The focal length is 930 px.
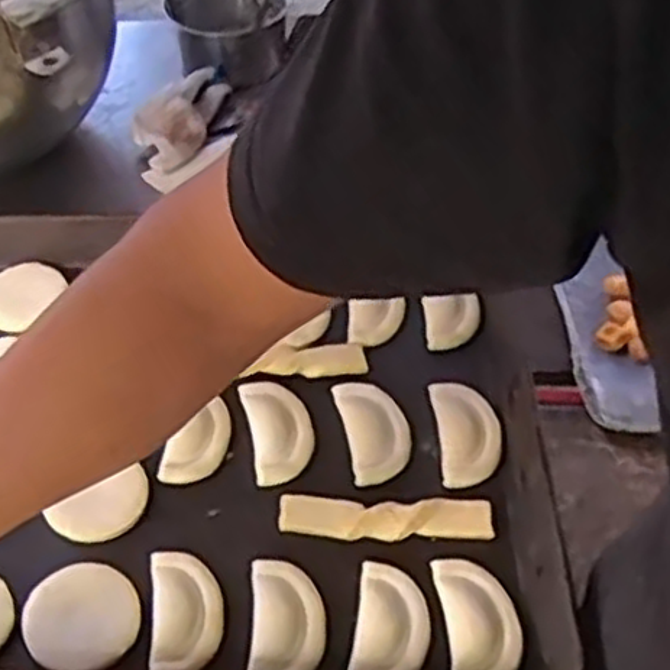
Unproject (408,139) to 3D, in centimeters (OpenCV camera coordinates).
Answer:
(2.2, -6.1, 29.8)

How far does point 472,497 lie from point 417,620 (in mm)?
100

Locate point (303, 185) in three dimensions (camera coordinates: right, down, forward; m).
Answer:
(-0.012, -0.053, 0.332)

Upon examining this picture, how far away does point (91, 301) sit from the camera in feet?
1.300

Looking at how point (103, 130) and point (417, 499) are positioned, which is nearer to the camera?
point (417, 499)

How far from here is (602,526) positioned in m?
1.478

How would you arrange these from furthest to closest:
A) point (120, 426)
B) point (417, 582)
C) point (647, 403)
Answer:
point (647, 403)
point (417, 582)
point (120, 426)

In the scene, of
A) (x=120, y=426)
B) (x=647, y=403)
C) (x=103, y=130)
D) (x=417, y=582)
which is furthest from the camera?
(x=647, y=403)

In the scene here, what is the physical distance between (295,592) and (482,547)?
0.409 ft

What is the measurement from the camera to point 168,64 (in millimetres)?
984

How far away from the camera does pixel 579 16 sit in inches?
9.52

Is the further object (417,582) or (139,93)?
(139,93)

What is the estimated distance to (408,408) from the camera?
0.694 m

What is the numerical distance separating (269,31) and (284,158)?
661 mm

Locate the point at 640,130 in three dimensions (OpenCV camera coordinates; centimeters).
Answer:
(7.6, -5.2, 24.9)

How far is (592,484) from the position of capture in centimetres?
153.1

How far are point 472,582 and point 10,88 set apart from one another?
591 mm

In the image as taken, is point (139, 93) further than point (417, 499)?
Yes

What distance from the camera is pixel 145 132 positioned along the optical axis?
33.30 inches

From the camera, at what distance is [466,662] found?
55.3cm

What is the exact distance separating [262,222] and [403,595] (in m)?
0.313

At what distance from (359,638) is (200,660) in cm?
9.6

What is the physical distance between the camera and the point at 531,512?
1.983 feet
